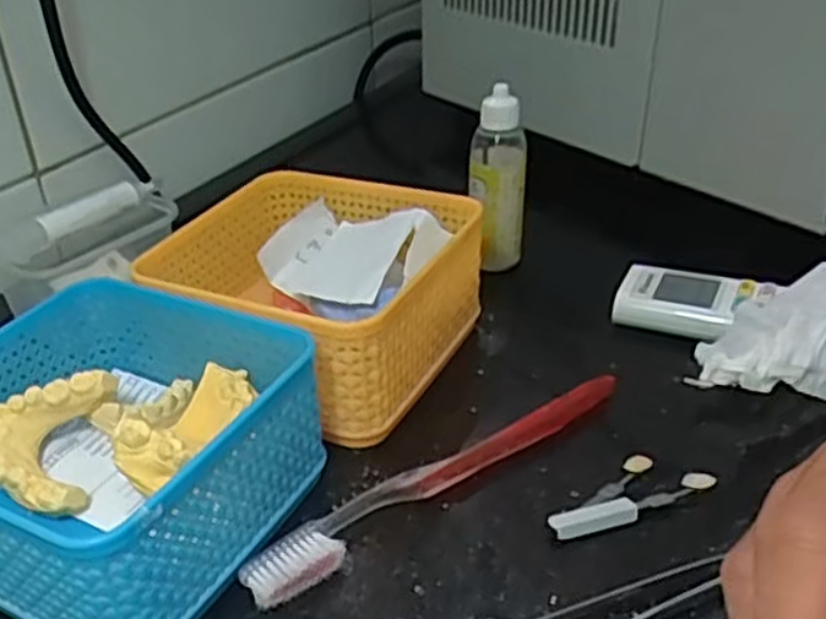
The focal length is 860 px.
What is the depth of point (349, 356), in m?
0.386
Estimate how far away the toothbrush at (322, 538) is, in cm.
34.5
